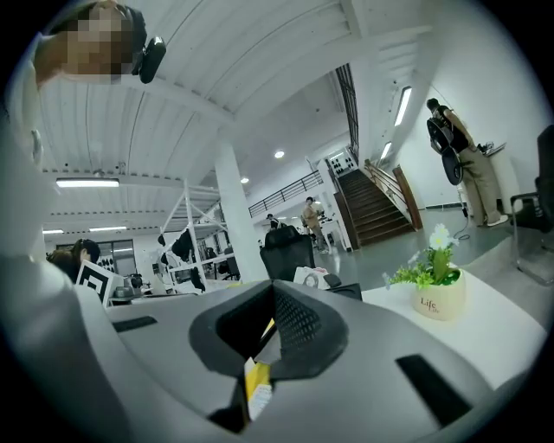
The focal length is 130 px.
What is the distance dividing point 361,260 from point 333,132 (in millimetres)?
6234

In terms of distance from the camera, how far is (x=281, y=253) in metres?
1.232

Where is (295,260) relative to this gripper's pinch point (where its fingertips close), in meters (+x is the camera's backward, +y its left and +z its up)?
(-1.073, -0.196, -0.343)

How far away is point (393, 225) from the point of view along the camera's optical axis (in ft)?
7.351

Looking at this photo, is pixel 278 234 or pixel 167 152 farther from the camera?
pixel 167 152

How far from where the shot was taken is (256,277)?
58.77 inches

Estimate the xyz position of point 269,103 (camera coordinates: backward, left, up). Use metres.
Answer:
(-1.342, 0.070, 1.455)

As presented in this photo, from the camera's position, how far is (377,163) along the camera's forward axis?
3792 mm

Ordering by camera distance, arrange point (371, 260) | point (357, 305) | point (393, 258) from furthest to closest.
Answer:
point (371, 260), point (393, 258), point (357, 305)

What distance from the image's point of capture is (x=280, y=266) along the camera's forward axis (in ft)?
3.917

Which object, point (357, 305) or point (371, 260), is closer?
point (357, 305)

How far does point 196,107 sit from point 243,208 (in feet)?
4.646

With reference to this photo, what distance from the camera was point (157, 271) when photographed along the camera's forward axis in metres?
3.907

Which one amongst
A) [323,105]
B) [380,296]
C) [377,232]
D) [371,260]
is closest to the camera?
[380,296]

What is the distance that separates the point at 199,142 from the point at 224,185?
3.406 ft

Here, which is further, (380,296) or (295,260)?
(295,260)

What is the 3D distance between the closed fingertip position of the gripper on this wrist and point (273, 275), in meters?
1.178

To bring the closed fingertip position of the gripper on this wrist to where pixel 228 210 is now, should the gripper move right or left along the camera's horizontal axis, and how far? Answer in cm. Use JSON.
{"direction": "left", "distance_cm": 58.2}

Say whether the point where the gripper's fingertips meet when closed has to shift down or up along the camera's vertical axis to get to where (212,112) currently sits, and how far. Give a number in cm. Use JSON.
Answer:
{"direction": "up", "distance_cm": 139.4}

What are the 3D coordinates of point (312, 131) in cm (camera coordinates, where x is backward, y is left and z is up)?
(-578.5, -190.5, 442.4)

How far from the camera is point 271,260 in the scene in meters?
1.233

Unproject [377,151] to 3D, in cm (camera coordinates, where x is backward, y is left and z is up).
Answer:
(-368.9, -367.4, 238.8)

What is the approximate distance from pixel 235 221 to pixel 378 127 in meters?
3.925

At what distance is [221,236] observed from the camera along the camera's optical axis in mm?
7171

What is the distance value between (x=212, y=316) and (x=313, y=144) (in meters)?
7.401

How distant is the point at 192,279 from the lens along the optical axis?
1.178 meters

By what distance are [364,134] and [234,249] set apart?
13.026ft
